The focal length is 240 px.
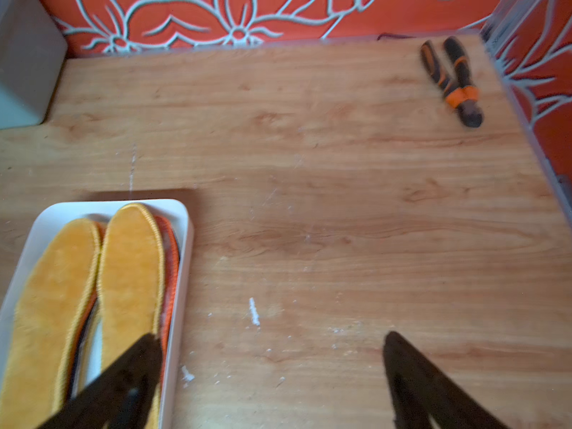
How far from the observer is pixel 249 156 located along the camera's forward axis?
1.144 feet

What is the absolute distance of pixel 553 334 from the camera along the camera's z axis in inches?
10.73

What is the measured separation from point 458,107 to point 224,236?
0.386 metres

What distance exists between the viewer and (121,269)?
0.259 meters

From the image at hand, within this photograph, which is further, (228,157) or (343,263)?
(228,157)

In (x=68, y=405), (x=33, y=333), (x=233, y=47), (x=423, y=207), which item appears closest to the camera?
(x=68, y=405)

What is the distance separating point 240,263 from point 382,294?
16.8cm

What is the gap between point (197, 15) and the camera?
0.412 meters

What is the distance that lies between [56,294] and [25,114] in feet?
0.964

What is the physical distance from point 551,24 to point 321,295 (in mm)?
503

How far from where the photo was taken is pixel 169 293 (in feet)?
0.824

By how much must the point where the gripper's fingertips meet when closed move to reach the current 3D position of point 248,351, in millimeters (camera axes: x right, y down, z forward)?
(-35, 89, 164)

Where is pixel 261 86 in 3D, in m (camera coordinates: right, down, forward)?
(-0.043, -0.201, 0.399)

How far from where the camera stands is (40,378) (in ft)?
0.713

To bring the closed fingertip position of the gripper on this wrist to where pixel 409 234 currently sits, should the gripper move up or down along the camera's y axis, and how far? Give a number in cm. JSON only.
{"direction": "up", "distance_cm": 2.6}

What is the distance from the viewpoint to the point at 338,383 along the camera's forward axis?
0.828 feet

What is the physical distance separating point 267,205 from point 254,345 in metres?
0.156

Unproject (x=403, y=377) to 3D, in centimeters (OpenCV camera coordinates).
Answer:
(4.0, 5.2, 8.7)

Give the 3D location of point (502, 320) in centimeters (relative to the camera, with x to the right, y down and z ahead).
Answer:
(23.0, 10.5, 27.6)

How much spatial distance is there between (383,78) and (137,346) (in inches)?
18.19

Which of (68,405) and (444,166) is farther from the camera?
(444,166)

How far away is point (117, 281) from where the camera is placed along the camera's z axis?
0.835ft

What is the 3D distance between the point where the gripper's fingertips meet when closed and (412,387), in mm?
49

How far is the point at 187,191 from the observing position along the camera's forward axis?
0.327m

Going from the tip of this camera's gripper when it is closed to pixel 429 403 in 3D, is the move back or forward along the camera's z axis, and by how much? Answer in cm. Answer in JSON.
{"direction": "back", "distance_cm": 2.2}

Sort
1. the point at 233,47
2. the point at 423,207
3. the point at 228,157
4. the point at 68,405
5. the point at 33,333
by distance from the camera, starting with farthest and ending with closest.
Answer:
the point at 233,47, the point at 228,157, the point at 423,207, the point at 33,333, the point at 68,405

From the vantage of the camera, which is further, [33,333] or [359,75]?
[359,75]
